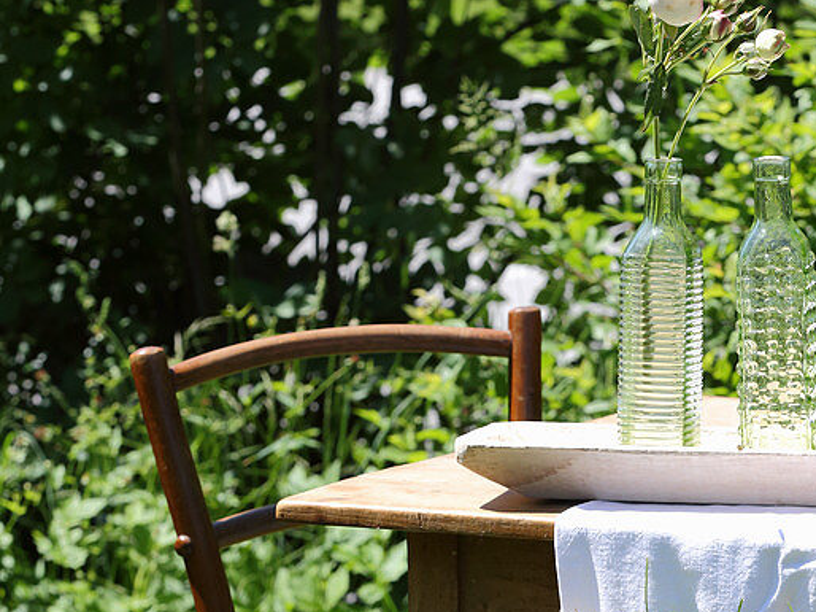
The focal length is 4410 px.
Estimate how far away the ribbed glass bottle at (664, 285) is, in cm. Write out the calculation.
Edges: (664, 158), (659, 446)
True span ~ 23.8 cm
Apparent span = sqrt((664 - 659)**2 + (446 - 158)**2) = 288 px
Distance from the camera = focal length * true span / apparent span = 4410 * 23.8 / 288 = 364.4 cm
